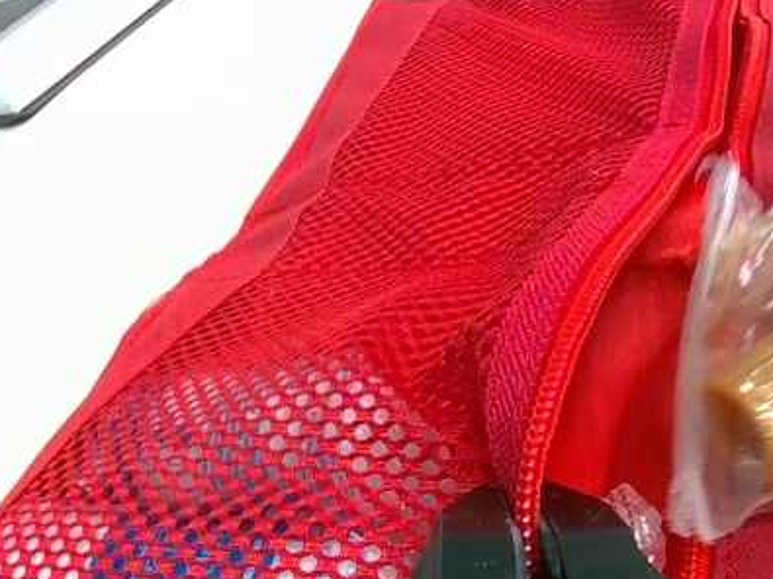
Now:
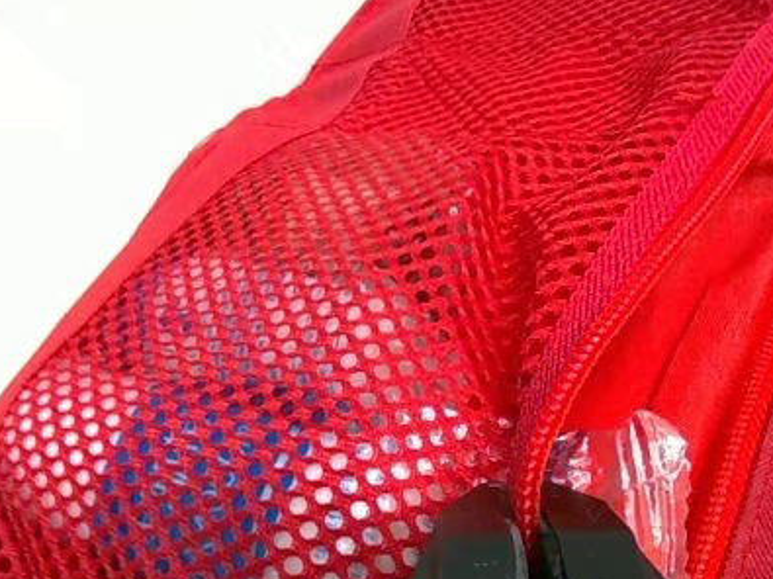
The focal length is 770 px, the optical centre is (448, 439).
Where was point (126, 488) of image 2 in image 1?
moved
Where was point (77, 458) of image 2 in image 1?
moved
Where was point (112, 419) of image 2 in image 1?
moved
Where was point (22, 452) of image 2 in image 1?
moved
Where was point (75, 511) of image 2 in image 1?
moved
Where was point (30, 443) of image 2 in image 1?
moved
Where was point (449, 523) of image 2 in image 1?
on the gripper
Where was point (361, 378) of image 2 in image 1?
moved
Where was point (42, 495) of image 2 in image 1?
moved
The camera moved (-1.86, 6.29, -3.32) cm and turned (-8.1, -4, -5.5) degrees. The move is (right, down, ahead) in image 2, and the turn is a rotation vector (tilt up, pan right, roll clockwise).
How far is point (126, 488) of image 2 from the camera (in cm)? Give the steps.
In image 1: it moved, so can't triangulate
Depth ~ 10.9 cm
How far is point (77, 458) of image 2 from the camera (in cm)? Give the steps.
In image 1: it moved, so can't triangulate
Depth ~ 11.6 cm
